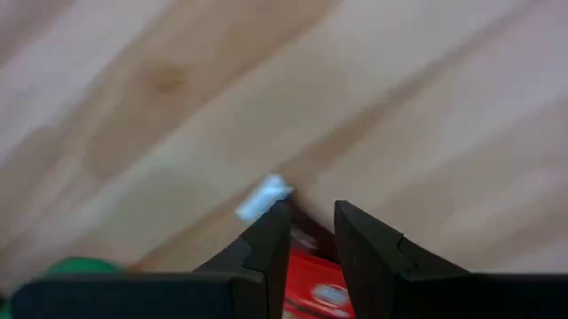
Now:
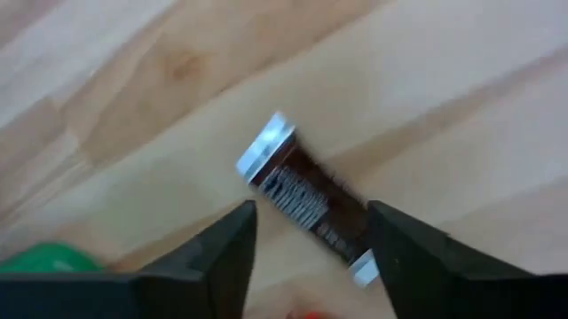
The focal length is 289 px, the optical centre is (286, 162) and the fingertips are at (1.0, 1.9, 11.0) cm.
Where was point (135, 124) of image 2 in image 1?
[131, 139]
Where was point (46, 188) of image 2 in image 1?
[54, 210]
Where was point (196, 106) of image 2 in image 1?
[186, 115]
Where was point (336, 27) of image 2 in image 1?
[301, 28]
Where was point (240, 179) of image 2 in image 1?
[235, 174]
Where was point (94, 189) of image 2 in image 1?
[101, 203]
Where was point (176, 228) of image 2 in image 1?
[182, 227]
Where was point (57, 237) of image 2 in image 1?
[73, 252]
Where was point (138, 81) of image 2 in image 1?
[126, 99]
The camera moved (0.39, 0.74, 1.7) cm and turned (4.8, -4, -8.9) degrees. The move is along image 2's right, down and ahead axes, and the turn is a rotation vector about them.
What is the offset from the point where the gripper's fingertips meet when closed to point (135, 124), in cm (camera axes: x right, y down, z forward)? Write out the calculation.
In image 1: (131, 139)
Lens distortion: small
Corrected for the turn = (131, 139) rotated by (-4.8, 4, 8.9) degrees = (160, 142)
Shift in x = 160 − 135 = 25 px
Pixels from centre = 160 − 286 = -126 px
Depth = (focal length × move right − pixels from centre × move ahead) ÷ shift = (289 × 0.39 − (-126) × 1.7) ÷ 25 = (112.71 − (-214.2)) ÷ 25 = 326.91 ÷ 25 = 13.1 cm
Right of the camera = (x − centre x) × depth ÷ focal length = (135 − 286) × 13.1 ÷ 289 = -6.8 cm
Down from the camera = (y − centre y) × depth ÷ focal length = (124 − 162) × 13.1 ÷ 289 = -1.7 cm
From the fingertips = (right, down, depth) − fingertips = (-6.8, -1.7, 13.1) − (1.0, 1.9, 11.0) = (-7.8, -3.6, 2.1) cm
Between the fingers? no
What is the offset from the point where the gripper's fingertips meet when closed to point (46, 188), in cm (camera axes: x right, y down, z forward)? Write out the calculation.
In image 1: (54, 210)
Lens distortion: small
Corrected for the turn = (54, 210) rotated by (-4.8, 4, 8.9) degrees = (77, 198)
Shift in x = 77 − 46 = 31 px
Pixels from centre = 77 − 286 = -209 px
Depth = (focal length × move right − pixels from centre × move ahead) ÷ shift = (289 × 0.39 − (-209) × 1.7) ÷ 31 = (112.71 − (-355.3)) ÷ 31 = 468.01 ÷ 31 = 15.1 cm
Right of the camera ≈ -12.8 cm
Down from the camera ≈ 1.4 cm
From the fingertips = (right, down, depth) − fingertips = (-12.8, 1.4, 15.1) − (1.0, 1.9, 11.0) = (-13.8, -0.5, 4.1) cm
Between the fingers? no
